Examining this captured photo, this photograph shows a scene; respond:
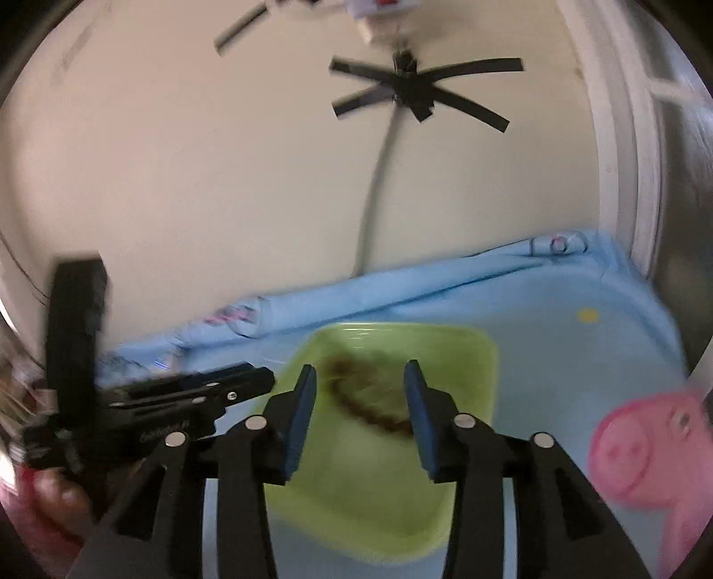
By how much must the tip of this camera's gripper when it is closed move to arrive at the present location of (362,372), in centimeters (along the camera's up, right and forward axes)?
(-2.6, 0.3, 11.0)

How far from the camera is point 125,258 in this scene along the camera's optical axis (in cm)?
36.9

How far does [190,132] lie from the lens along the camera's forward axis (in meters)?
0.25

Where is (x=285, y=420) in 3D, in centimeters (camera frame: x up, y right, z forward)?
(-3.9, -2.3, 8.2)

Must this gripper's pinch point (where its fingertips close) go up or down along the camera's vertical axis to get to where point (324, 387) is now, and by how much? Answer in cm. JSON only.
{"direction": "down", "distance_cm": 3.7}

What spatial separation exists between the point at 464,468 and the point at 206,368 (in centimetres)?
40.9

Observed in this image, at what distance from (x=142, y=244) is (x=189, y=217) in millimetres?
129

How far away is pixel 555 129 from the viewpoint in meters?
0.22

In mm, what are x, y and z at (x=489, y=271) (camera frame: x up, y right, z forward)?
(35, 151, 285)

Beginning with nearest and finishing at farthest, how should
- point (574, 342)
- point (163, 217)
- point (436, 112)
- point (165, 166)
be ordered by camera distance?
point (574, 342), point (436, 112), point (165, 166), point (163, 217)

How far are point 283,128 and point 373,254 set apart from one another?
191 millimetres

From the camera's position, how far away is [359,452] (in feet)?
0.60

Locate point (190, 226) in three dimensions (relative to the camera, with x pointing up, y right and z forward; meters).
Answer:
(0.109, -0.240, 0.332)

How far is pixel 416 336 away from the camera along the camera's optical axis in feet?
0.73

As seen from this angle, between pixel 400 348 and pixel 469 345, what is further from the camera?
pixel 400 348

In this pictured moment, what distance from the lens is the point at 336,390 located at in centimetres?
23.1

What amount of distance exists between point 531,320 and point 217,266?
0.40 m

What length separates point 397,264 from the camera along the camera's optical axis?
34.4 cm

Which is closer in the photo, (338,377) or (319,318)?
(338,377)

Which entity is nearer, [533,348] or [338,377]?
[533,348]

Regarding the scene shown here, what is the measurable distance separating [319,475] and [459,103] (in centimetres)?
37.5

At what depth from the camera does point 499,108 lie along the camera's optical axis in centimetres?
21.9

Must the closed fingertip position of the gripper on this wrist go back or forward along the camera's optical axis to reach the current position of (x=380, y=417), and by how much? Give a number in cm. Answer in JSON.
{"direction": "forward", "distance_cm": 6.7}

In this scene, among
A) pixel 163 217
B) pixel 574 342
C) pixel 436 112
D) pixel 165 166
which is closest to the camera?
pixel 574 342

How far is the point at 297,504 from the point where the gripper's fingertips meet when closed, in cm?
10.2

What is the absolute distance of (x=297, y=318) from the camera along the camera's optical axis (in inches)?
13.88

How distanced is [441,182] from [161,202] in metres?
0.39
